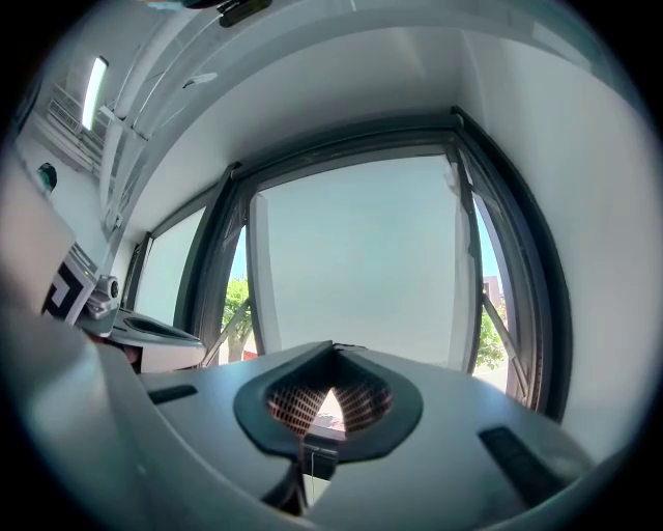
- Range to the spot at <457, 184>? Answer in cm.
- The depth is 37.4 cm.
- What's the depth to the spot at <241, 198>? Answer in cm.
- Roughly 55.0 cm from the viewpoint.
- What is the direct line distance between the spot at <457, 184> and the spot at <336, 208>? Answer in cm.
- Close to 39.9 cm.
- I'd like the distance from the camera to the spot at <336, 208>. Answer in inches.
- Maybe 20.3 in.
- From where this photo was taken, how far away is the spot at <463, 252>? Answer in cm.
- 37.7 cm.
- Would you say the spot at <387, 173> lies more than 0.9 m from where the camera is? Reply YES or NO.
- NO
